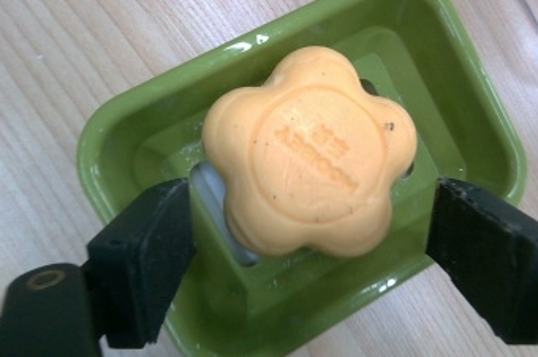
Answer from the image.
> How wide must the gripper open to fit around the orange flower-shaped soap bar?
Around 5.7 cm
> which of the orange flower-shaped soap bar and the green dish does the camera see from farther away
The green dish
